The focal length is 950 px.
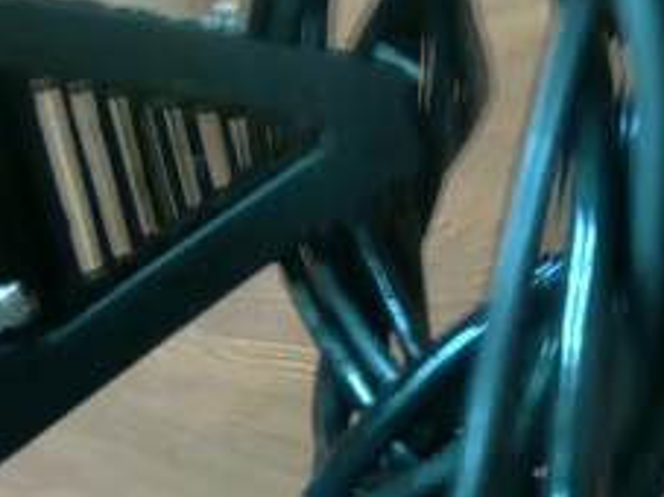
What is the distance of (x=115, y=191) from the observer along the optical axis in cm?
13.5

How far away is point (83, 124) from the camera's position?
131 mm

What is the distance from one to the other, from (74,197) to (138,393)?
73.9 cm

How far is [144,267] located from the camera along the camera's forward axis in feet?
0.437

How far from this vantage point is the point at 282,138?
0.139 meters

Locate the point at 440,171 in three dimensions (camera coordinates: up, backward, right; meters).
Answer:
(0.012, -0.147, 0.017)

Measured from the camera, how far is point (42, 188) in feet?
0.425

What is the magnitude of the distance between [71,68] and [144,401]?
0.738m

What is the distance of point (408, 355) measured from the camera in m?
0.136

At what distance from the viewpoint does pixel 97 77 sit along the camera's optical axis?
0.127 metres

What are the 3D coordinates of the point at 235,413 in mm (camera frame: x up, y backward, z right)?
(-125, -737, -70)

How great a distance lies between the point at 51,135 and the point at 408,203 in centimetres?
5.1

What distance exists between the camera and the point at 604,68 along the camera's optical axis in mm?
102

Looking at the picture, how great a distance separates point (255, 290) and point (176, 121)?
2.308 ft

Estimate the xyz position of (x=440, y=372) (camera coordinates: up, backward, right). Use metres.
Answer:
(-0.015, -0.117, 0.014)

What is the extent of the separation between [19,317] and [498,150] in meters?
0.632

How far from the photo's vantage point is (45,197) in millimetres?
130
